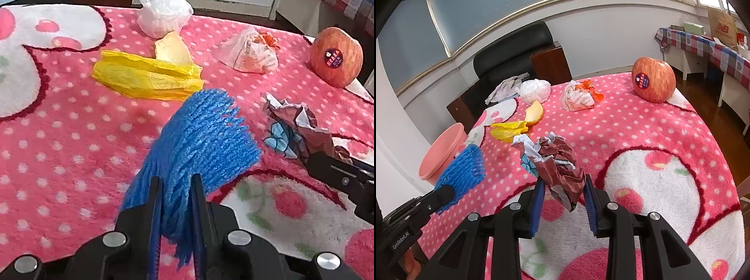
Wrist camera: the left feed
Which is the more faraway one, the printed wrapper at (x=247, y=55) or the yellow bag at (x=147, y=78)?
the printed wrapper
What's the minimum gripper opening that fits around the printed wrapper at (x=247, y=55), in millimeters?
50 millimeters
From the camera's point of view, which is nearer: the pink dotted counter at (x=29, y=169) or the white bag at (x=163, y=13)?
the pink dotted counter
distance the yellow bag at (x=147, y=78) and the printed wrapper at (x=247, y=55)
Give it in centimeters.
12.4 centimeters
